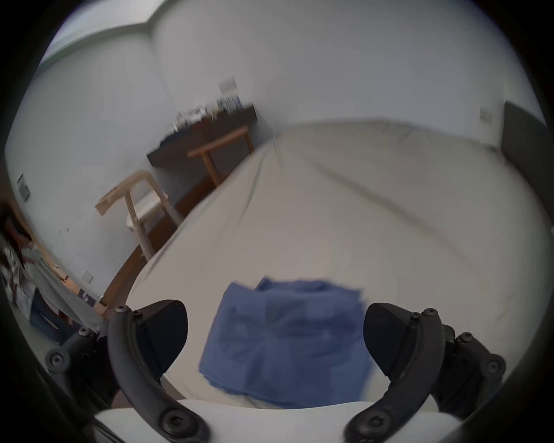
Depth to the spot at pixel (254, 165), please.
73.4 cm.
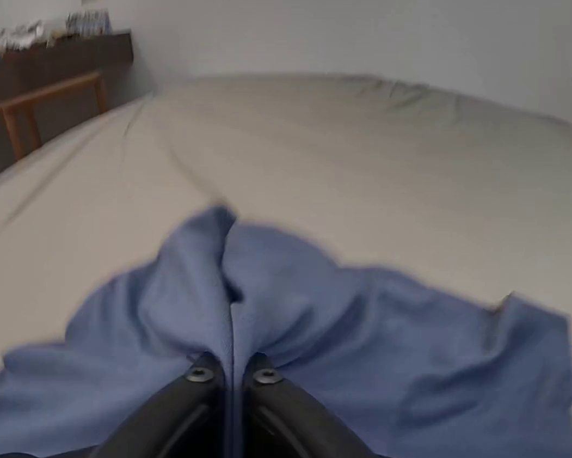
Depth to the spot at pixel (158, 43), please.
108.3 cm.
